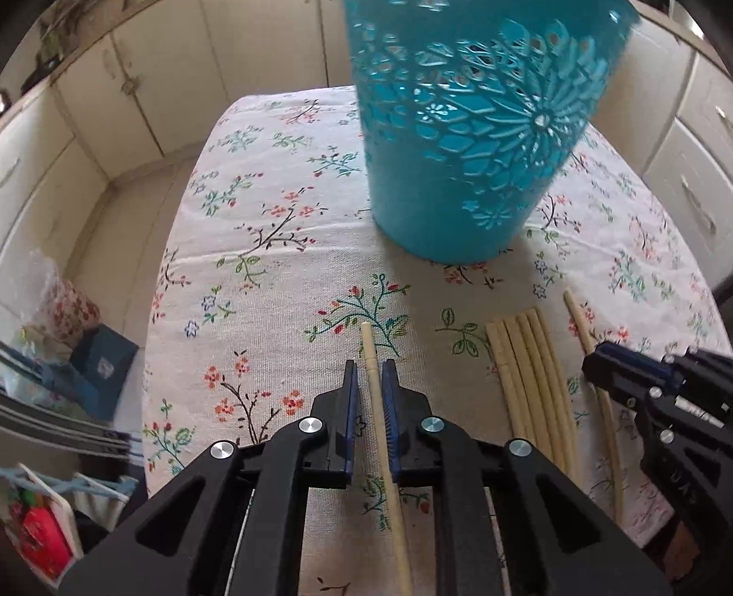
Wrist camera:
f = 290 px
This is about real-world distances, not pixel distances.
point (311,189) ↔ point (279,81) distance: 37 in.
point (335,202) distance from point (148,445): 7 in.
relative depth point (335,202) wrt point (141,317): -17 in.
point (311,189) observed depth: 7 in.
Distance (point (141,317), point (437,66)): 34 in.
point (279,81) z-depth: 30 in.
